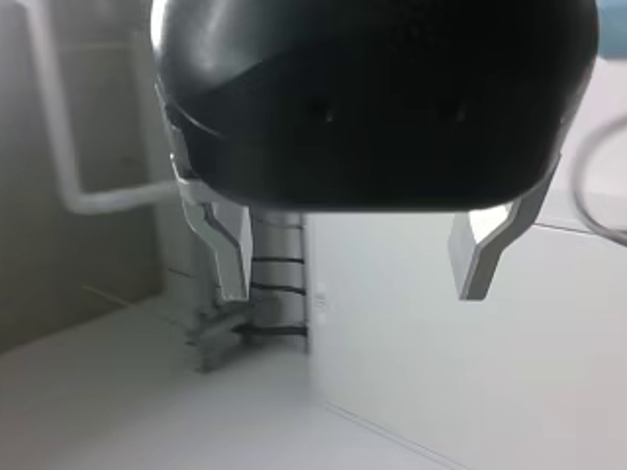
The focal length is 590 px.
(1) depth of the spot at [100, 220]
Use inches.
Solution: 96.6
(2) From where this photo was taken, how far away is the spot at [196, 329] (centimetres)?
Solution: 195.1
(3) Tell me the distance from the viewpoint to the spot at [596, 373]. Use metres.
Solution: 1.225
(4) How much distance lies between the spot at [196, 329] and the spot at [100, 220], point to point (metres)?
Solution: 0.797
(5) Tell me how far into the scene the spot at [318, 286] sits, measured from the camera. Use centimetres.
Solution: 172.6
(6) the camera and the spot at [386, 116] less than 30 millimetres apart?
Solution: No
